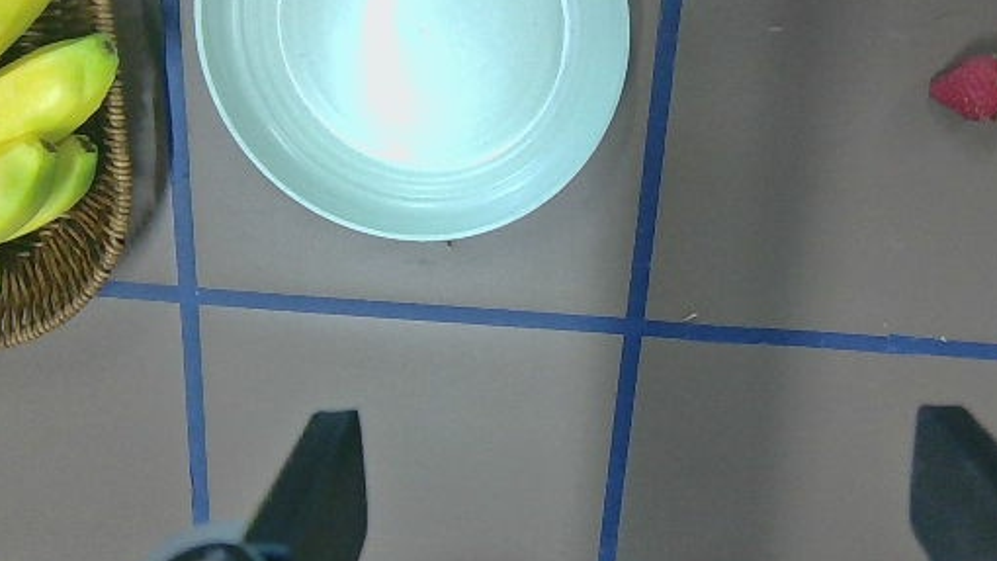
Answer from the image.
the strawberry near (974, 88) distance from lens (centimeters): 41.8
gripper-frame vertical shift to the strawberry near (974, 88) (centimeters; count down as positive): -3.7
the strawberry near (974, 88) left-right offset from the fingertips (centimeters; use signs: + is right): 16.7
